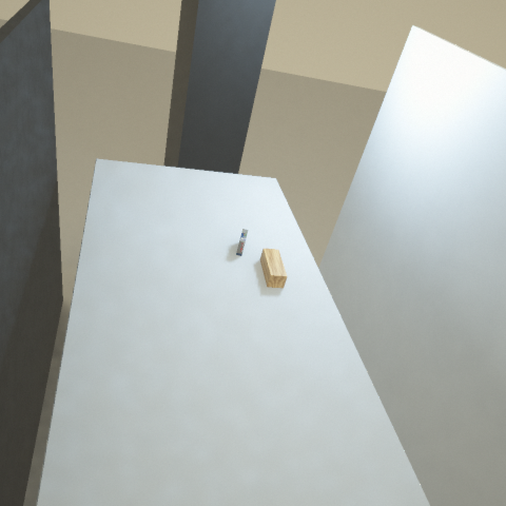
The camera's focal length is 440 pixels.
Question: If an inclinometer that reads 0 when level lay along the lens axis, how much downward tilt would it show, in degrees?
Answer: 35 degrees.

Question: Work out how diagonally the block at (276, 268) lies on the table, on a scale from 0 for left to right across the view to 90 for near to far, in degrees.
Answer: 81 degrees.

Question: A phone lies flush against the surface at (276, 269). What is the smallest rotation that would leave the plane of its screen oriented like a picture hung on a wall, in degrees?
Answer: 90 degrees.

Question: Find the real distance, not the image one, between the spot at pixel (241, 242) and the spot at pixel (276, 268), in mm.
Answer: 118 millimetres.

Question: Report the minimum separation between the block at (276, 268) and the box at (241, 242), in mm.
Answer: 48 millimetres.

